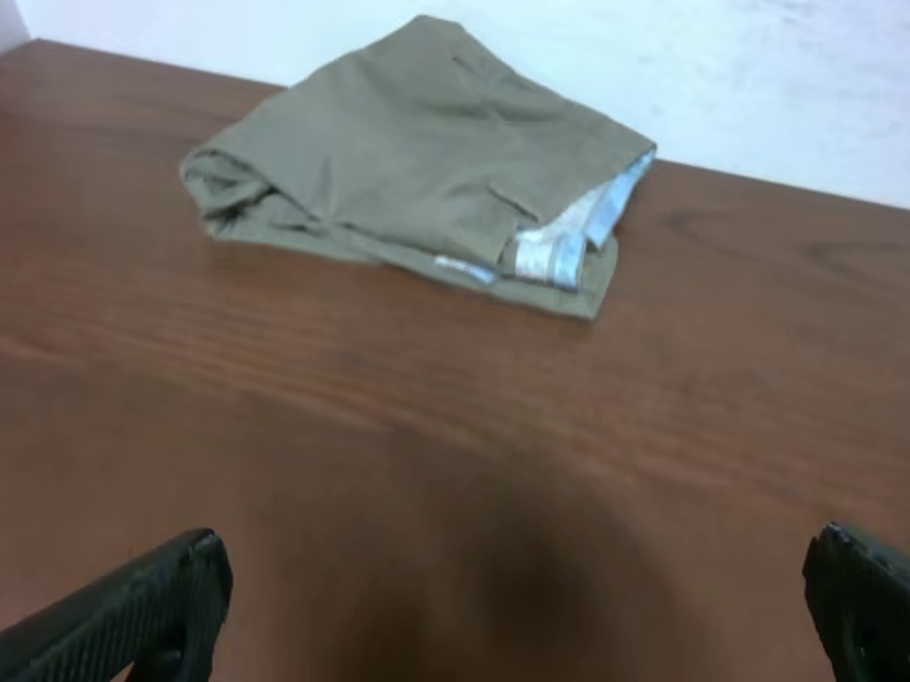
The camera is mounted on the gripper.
If we only count the gripper's forward direction, how far is the cloth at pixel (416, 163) from the fingertips?
=> approximately 375 millimeters
How much do the fingers need to go left or right to get in line with the cloth?
=> left: 74 millimeters
